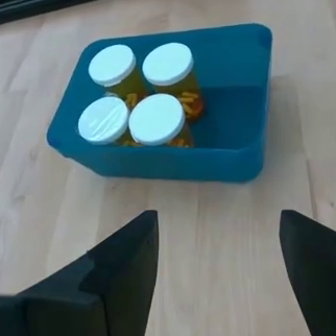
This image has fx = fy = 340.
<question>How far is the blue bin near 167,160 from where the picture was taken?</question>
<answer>around 26.2cm</answer>
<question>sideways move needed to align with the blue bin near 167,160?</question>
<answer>left 2.9cm</answer>
